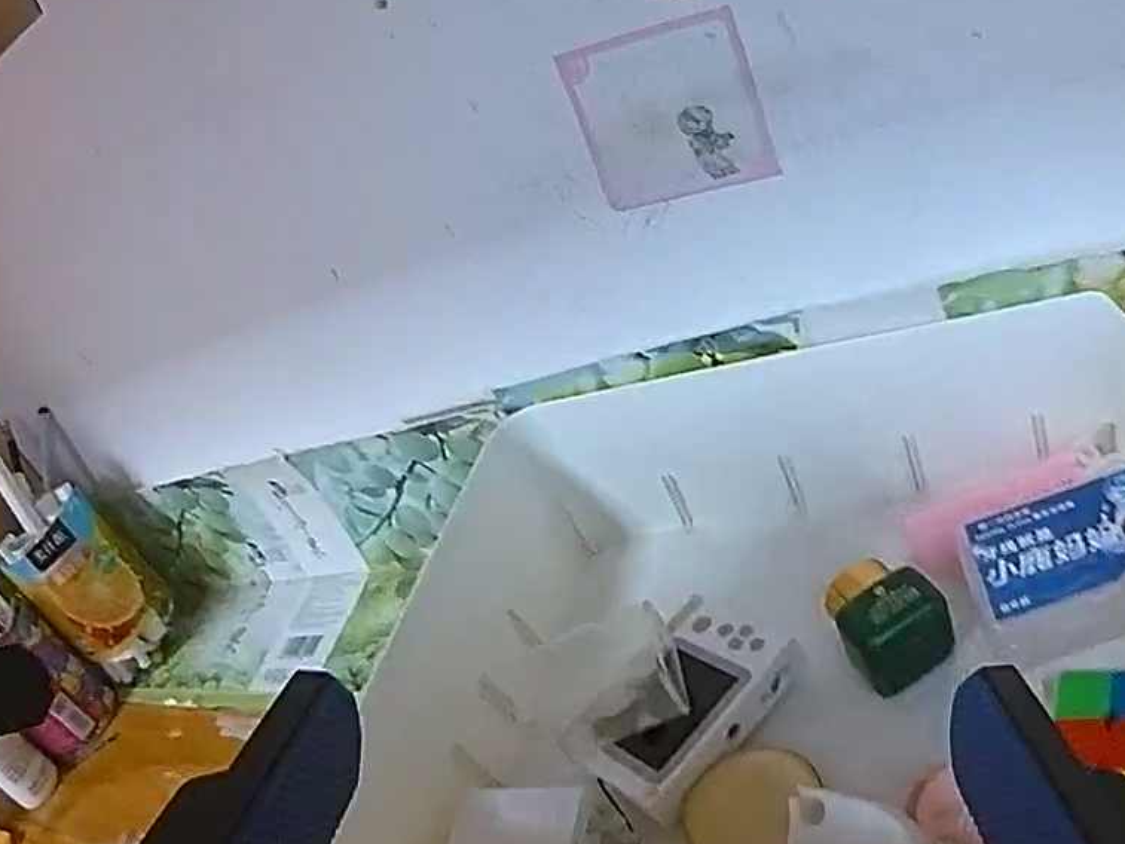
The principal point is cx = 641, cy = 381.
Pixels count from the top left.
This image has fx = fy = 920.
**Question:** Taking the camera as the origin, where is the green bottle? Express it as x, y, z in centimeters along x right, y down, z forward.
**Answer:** (8.0, 6.3, 31.2)

